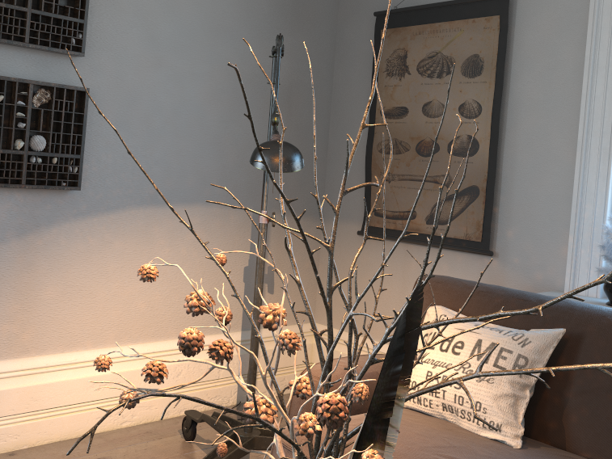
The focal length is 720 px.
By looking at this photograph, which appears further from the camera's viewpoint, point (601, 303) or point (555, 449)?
point (601, 303)

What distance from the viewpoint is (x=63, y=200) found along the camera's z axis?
2.91 meters

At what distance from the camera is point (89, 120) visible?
2940 mm

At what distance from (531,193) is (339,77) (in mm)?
1299

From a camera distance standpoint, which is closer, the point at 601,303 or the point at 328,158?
the point at 601,303

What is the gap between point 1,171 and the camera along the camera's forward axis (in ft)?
8.85

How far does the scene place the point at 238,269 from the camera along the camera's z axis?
3.57 metres

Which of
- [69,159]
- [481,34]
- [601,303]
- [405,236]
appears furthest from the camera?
[481,34]

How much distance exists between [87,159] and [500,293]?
1.72 m

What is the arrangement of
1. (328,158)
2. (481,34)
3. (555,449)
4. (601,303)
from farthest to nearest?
(328,158)
(481,34)
(601,303)
(555,449)

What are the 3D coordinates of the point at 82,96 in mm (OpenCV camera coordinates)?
(-897, -534, 2854)

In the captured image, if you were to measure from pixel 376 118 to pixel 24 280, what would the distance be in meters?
1.81

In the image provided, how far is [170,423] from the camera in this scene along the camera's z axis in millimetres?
3276

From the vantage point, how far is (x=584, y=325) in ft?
7.30

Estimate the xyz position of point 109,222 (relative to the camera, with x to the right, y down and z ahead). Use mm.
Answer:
(-839, -30, 3059)

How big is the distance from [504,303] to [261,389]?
1.65 meters

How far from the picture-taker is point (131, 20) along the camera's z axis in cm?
301

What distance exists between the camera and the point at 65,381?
2.96 meters

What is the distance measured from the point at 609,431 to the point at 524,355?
0.31 meters

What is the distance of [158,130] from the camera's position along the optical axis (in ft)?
10.4

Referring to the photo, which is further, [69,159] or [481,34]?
[481,34]

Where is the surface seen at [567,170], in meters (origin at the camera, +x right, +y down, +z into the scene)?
(1.05, -0.24, 2.89)

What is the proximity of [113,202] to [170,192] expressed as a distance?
283 millimetres
